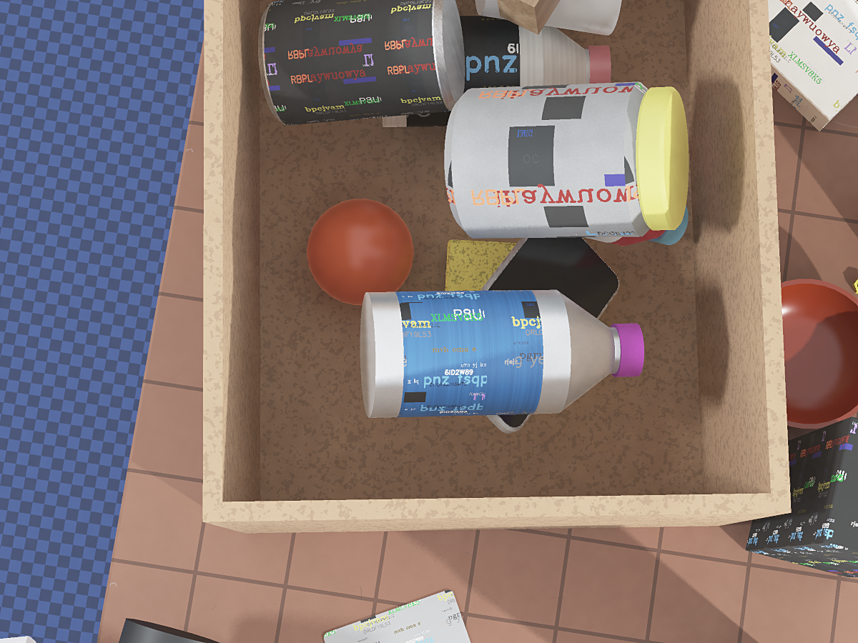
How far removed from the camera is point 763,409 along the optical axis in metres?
0.92

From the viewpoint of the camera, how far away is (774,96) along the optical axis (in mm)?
1161

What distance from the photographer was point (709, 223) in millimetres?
1079

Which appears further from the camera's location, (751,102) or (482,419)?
(482,419)

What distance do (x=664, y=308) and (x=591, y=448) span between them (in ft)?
0.34

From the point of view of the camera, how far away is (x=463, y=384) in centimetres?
94.6

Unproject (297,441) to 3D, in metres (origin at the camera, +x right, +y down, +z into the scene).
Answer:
(-0.084, 0.076, 1.123)

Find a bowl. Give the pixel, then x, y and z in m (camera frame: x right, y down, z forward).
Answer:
(819, 353), at (0.250, 0.020, 1.132)

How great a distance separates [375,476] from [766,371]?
0.30 metres

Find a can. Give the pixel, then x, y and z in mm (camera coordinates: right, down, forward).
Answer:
(360, 58), at (-39, -151, 1016)

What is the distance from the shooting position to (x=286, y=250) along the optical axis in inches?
44.93

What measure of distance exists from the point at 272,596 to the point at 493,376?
25.6 centimetres

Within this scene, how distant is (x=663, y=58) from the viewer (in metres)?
1.16

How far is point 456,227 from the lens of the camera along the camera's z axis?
1144 millimetres

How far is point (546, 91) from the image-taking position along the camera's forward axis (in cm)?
96.6

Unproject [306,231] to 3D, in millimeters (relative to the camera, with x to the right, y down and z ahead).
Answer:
(-79, -58, 1143)

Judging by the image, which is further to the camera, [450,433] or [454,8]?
[450,433]

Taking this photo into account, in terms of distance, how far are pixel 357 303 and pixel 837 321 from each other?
0.31 meters

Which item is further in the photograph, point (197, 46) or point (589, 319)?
point (197, 46)
